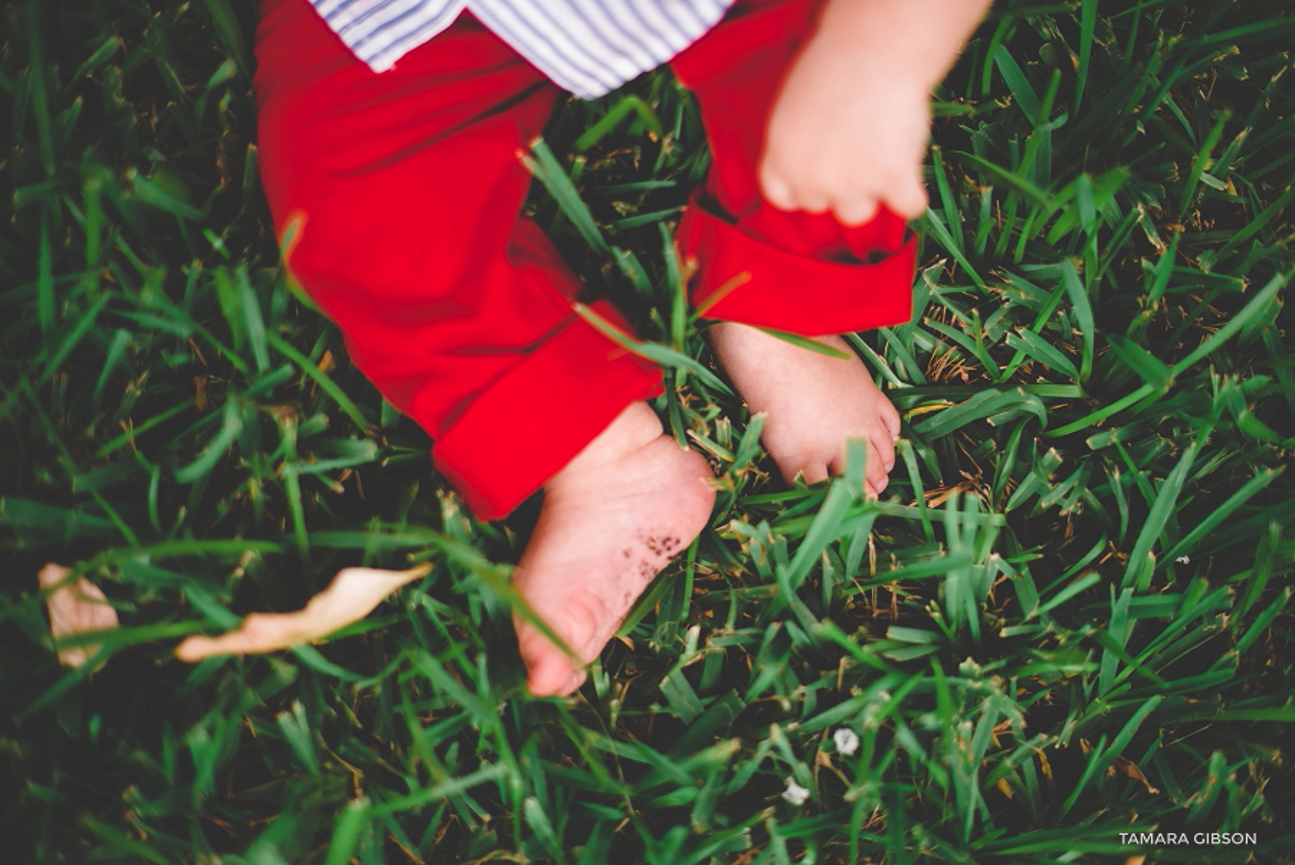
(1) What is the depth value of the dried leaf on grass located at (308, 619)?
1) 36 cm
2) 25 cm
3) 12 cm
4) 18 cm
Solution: 1)
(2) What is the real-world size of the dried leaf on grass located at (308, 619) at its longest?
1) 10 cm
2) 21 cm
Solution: 1)
